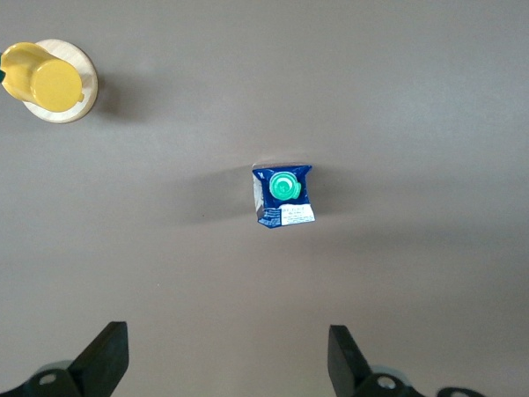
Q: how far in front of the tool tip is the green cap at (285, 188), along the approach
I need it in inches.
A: 9 inches
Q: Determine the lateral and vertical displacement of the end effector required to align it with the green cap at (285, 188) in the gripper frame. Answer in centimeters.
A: right by 5 centimeters, up by 7 centimeters
